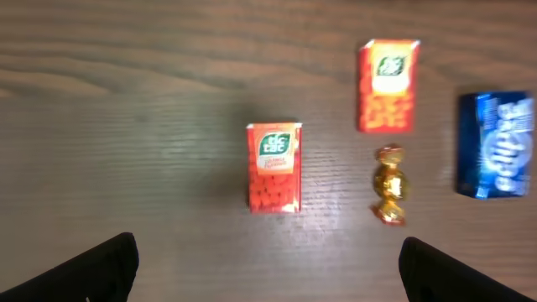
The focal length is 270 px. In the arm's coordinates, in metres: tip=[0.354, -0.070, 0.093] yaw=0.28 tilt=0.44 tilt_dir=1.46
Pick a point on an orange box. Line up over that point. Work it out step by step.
Orange box: pixel (274, 168)
Where the gripper would land: (248, 195)
Error right in the image ≈ 0.018 m
Error up in the image ≈ 0.020 m
Image right, in the arm's axes = (cos(yaw), sin(yaw)) = (cos(0.28), sin(0.28)) = (0.961, 0.276)
Image up, in the arm's axes = (-sin(yaw), cos(yaw)) = (-0.276, 0.961)
Move = error right × image right + error up × image up = 0.018 × (0.961, 0.276) + 0.020 × (-0.276, 0.961) = (0.012, 0.024) m
Target = tip + move = (0.354, -0.070) + (0.012, 0.024) = (0.366, -0.046) m
Distance to move = √(0.012² + 0.024²) = 0.027 m
Lined up before the move (within 0.02 m)? 0.027 ≥ 0.02, so no
